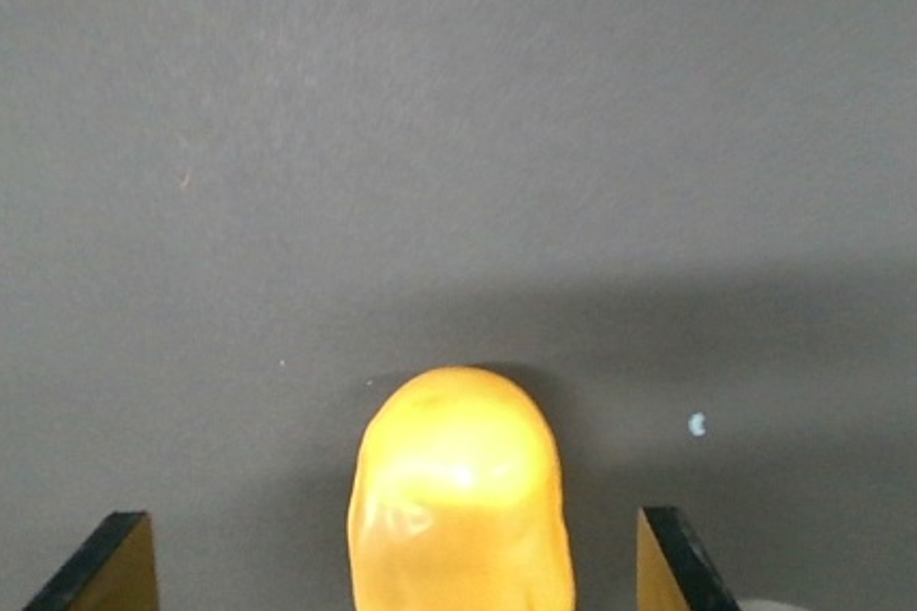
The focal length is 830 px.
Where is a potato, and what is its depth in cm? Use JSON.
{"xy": [462, 541], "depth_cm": 20.2}
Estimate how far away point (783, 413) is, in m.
0.240
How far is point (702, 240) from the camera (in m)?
0.238
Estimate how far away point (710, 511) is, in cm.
24.3
